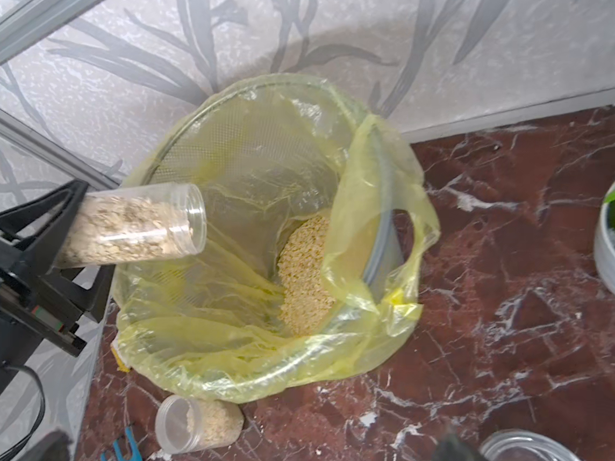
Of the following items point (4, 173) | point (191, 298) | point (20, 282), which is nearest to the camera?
point (20, 282)

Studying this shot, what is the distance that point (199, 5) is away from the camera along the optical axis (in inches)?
16.85

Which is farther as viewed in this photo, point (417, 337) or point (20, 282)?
point (417, 337)

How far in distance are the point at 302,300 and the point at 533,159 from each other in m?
0.338

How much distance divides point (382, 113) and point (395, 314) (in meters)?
0.357

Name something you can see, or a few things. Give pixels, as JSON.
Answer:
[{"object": "slim clear jar", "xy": [135, 223]}]

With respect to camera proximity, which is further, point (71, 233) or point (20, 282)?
point (71, 233)

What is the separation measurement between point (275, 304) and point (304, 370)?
303mm

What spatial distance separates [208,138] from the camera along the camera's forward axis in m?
0.384

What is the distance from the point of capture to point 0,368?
19.9 cm

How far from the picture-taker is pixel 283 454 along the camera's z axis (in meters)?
0.490

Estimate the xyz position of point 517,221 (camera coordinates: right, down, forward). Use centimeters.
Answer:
(25.1, -0.9, 49.6)

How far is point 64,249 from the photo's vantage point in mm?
244

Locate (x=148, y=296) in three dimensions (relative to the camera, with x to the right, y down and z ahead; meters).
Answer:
(-0.150, 0.058, 0.318)

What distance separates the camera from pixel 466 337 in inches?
18.43

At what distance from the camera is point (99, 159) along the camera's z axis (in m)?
0.728

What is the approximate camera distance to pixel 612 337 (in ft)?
1.393
